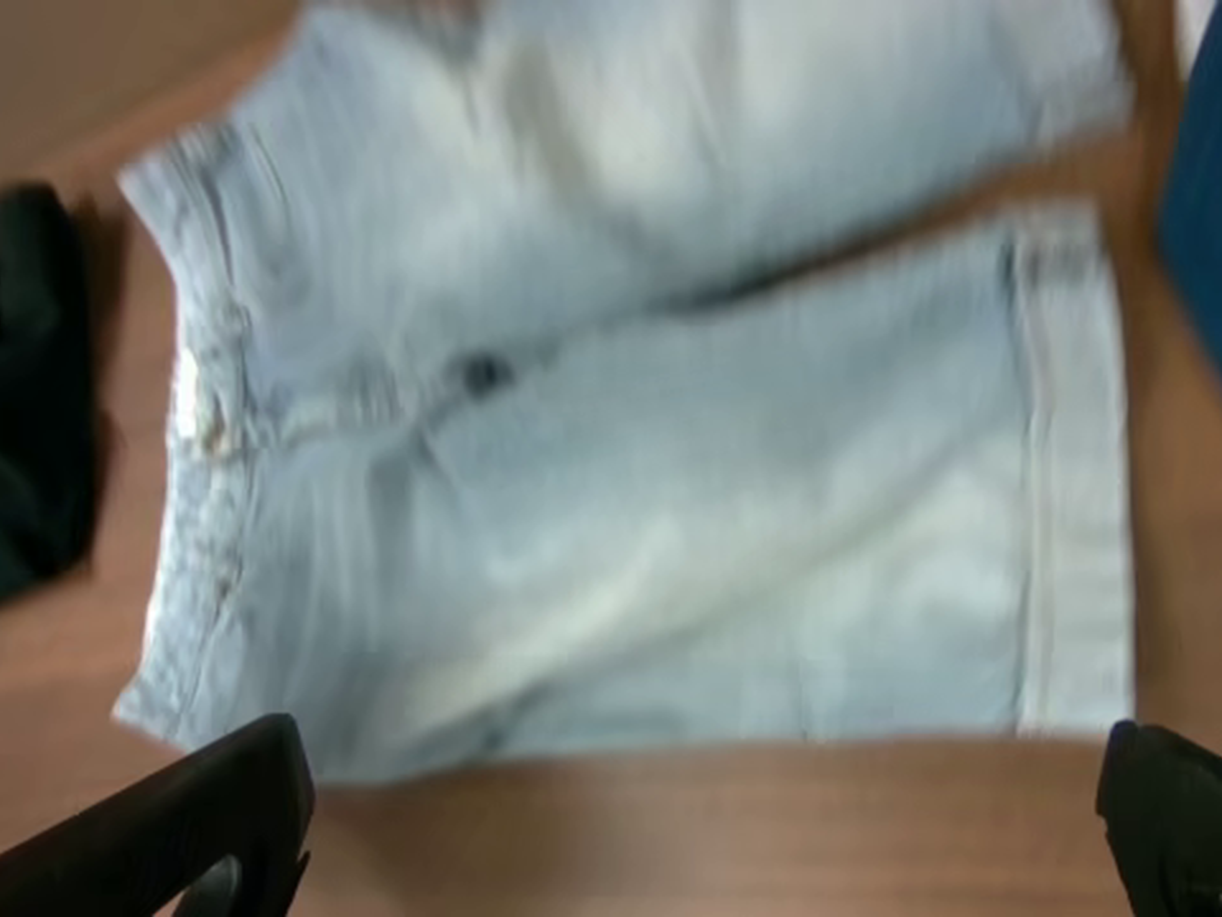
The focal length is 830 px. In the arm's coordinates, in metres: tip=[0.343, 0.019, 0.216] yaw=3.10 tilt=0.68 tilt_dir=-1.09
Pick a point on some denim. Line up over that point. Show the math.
Denim: pixel (596, 505)
Where the gripper would land: (955, 636)
Error right in the picture ≈ -0.156 m
Error up in the picture ≈ 0.053 m
Picture right, in the arm's axes = (cos(yaw), sin(yaw)) = (cos(3.10), sin(3.10)) = (-0.999, 0.042)
Picture up, in the arm's axes = (-sin(yaw), cos(yaw)) = (-0.042, -0.999)
Move = error right * picture right + error up * picture up = -0.156 * (-0.999, 0.042) + 0.053 * (-0.042, -0.999) = (0.154, -0.059) m
New position = tip + move = (0.343, 0.019) + (0.154, -0.059) = (0.497, -0.040) m
Distance to move = sqrt(0.154^2 + (-0.059)^2) = 0.165 m
Lined up already (within 0.02 m)? 0.165 >= 0.02, so no
